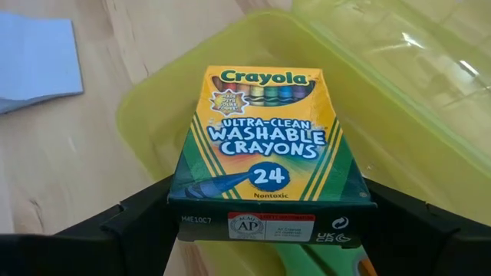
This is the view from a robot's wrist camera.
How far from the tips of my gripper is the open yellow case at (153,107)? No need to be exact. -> 5 in
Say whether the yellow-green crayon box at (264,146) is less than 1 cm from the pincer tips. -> no
